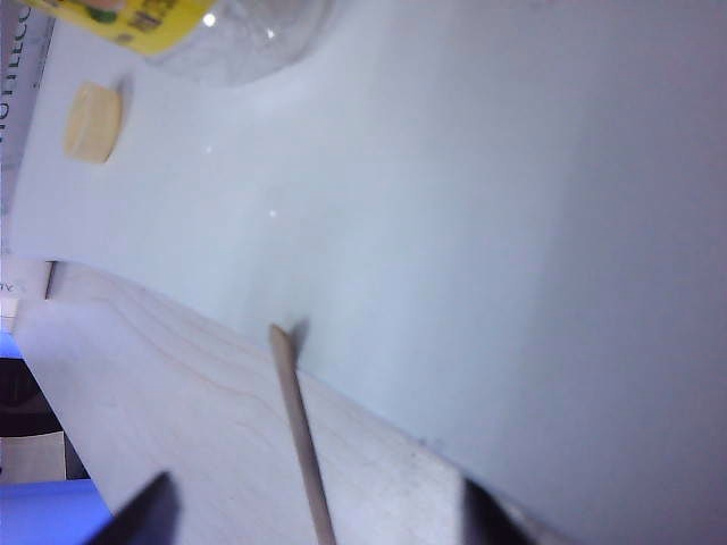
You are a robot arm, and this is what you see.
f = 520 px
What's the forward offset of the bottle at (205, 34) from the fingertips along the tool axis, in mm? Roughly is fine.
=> 60 mm.
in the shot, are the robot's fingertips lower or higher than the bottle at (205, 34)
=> Lower.
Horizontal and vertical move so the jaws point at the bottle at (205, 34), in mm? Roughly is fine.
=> Left: 28 mm and up: 67 mm.
